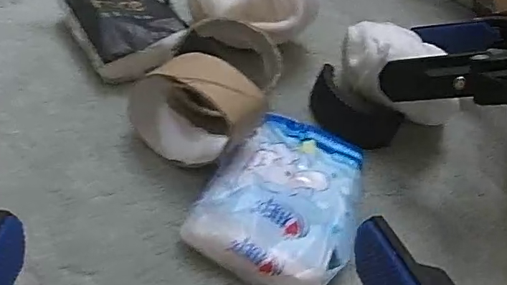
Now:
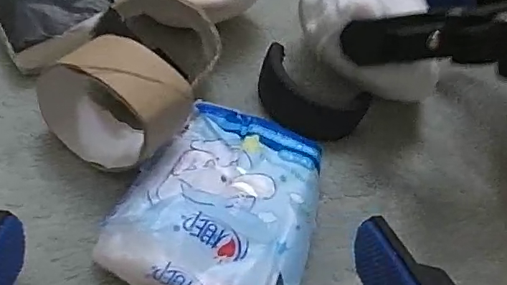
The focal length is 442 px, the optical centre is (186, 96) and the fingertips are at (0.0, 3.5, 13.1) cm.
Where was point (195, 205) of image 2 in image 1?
[267, 193]
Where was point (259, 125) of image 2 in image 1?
[314, 133]
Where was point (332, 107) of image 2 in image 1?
[374, 115]
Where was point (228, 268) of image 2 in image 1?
[293, 244]
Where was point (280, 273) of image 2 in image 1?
[334, 248]
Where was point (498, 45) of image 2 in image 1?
out of view
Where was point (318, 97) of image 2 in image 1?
[363, 108]
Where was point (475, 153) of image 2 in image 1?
[490, 163]
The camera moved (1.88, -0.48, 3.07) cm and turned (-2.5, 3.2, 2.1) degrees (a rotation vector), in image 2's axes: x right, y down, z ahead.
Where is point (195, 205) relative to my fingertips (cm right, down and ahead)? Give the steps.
Same point in image 1: (267, 193)
Lens distortion: small
With the camera's turn undone = (267, 193) rotated by (2.5, -3.2, -2.1) degrees = (244, 170)
Shift in x = 244 - 195 = 49 px
Pixels from centre = 244 - 186 = 58 px
Depth = (focal length · move right - pixels from centre · move ahead) / shift = (442 · 1.88 - 58 · 3.07) / 49 = (830.96 - 178.06) / 49 = 652.9 / 49 = 13.3 cm
Right of the camera = (x - centre x) · depth / focal length = (195 - 186) · 13.3 / 442 = 0.3 cm
Down from the camera = (y - centre y) · depth / focal length = (205 - 96) · 13.3 / 442 = 3.3 cm
From the fingertips = (right, down, depth) - fingertips = (0.3, 3.3, 13.3) - (0.0, 3.5, 13.1) = (0.3, -0.2, 0.2) cm
Would the fingertips close on that exact spot? yes
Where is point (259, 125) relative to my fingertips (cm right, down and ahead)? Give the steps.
Same point in image 1: (314, 133)
Lens distortion: too large to triangulate
Depth by eye ≈ 15.7 cm
Right of the camera = (x - centre x) · depth / focal length = (259 - 186) · 15.7 / 442 = 2.6 cm
Down from the camera = (y - centre y) · depth / focal length = (125 - 96) · 15.7 / 442 = 1.0 cm
From the fingertips = (right, down, depth) - fingertips = (2.6, 1.0, 15.7) - (0.0, 3.5, 13.1) = (2.6, -2.5, 2.6) cm
Would the fingertips close on that exact spot? no
